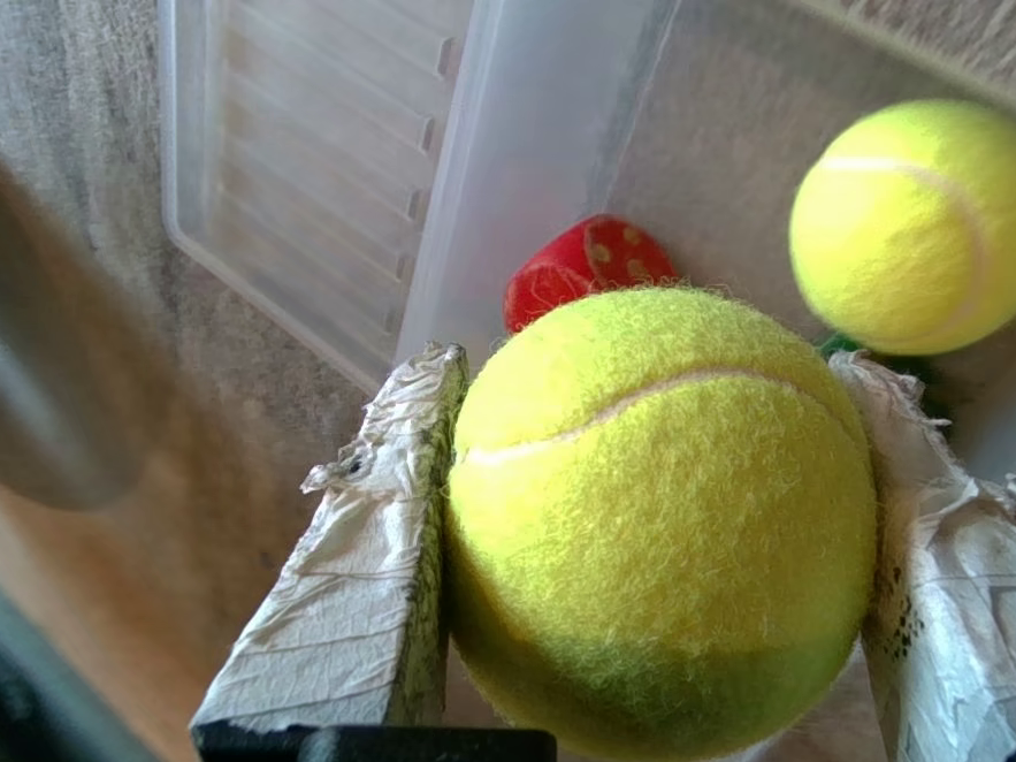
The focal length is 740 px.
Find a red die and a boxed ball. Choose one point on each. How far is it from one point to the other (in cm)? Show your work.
Red die: at (587, 265), depth ≈ 25.6 cm
Boxed ball: at (925, 225), depth ≈ 18.5 cm
Difference across the image ≈ 8.4 cm
Depth difference = 25.6 − 18.5 = 7.1 cm
Total distance = √(difference across the image² + depth difference²) = √(8.4² + 7.1²) = 11.0 cm
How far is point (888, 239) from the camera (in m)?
0.192
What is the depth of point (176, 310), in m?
0.519
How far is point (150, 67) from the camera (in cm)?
42.8
